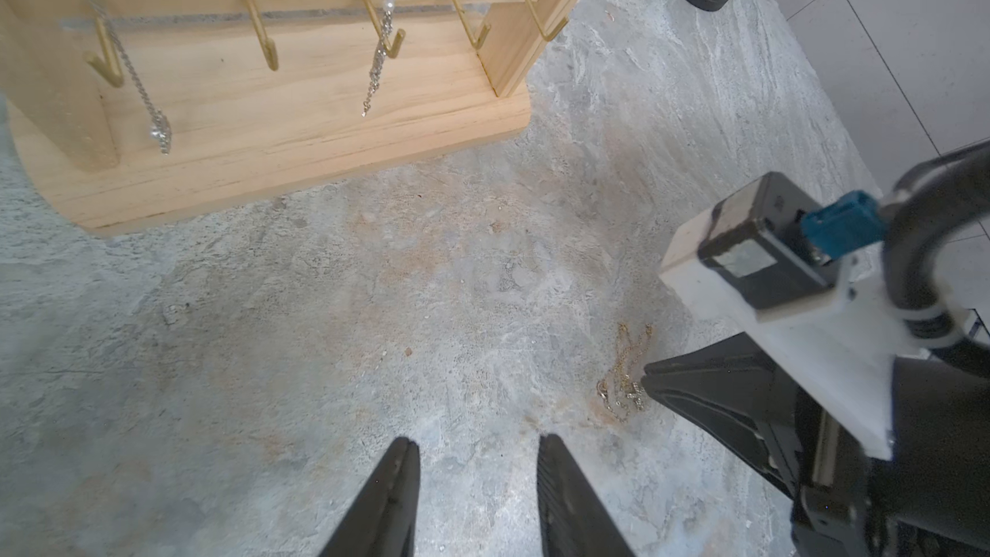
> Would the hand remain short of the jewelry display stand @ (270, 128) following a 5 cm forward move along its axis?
yep
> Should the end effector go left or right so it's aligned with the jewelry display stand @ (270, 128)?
left
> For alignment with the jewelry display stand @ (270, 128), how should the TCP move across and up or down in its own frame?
10.2 cm to the left, then 4.3 cm up
